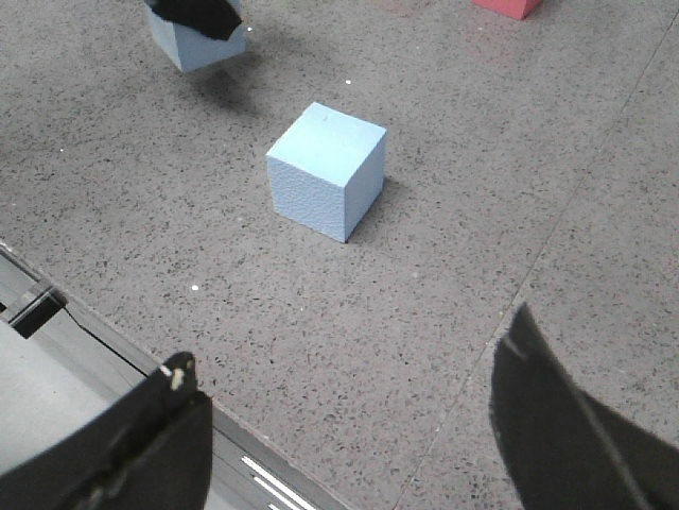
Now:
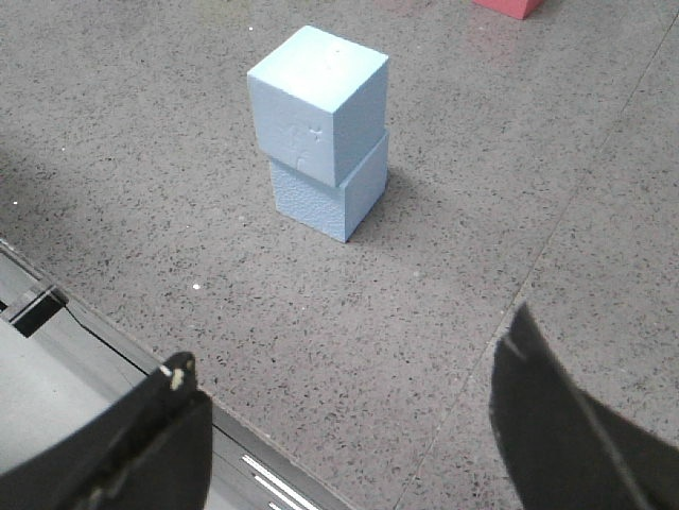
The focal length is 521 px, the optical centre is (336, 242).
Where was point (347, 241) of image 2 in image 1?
[346, 242]
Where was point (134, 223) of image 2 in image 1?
[132, 224]
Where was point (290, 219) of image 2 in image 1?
[288, 220]
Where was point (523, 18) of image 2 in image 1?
[522, 18]
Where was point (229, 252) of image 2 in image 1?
[228, 253]
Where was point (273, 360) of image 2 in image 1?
[271, 361]
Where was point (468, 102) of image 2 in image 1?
[467, 102]
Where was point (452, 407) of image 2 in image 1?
[451, 408]
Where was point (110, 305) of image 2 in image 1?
[109, 306]
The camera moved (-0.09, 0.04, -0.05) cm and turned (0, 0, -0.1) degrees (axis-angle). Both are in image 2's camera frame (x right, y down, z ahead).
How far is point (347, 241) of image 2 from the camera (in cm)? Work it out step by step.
Match in image 1: (346, 242)
Lens distortion: small
Without the rotation = (346, 242) rotated by (0, 0, 0.1) degrees = (346, 242)
Shift in x = 346 - 347 = -1 px, too small to triangulate
Depth by eye: about 37.1 cm
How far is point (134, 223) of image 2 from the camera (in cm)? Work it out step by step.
Match in image 1: (132, 224)
Lens distortion: small
Without the rotation = (132, 224) rotated by (0, 0, 0.1) degrees = (132, 224)
Shift in x = 132 - 134 = -2 px, too small to triangulate
Depth by eye: about 38.2 cm
